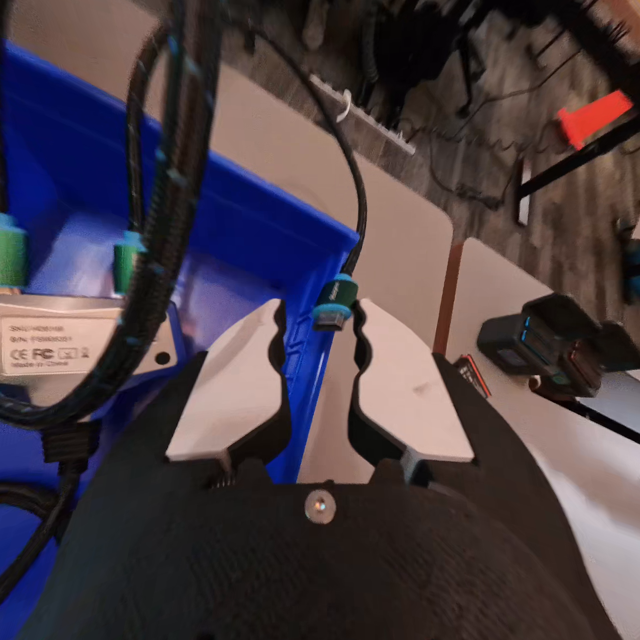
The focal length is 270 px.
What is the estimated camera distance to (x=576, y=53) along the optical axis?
2.68 m

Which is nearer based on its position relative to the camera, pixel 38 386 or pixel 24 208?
pixel 38 386

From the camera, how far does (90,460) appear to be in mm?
175

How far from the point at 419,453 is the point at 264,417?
0.127ft

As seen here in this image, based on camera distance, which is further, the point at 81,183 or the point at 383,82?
the point at 383,82

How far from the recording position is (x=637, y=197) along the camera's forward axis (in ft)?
8.46

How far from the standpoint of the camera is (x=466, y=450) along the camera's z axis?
0.06 meters

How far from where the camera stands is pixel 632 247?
2.23 meters

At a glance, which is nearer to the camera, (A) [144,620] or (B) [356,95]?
(A) [144,620]

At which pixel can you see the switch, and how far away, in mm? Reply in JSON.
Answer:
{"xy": [69, 343], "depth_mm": 125}

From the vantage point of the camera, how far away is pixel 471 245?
375 millimetres

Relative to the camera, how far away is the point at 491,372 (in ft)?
1.13

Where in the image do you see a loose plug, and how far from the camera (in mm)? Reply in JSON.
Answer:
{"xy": [334, 301], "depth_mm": 126}

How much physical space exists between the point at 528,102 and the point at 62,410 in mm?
3150

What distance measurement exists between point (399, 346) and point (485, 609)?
0.07 metres

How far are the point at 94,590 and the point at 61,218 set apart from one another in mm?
246

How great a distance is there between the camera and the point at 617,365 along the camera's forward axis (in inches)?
13.41

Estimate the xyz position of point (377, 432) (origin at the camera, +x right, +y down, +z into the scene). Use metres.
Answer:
(0.015, 0.028, 0.068)

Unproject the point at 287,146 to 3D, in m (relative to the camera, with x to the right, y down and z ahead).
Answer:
(-0.035, -0.184, 0.285)
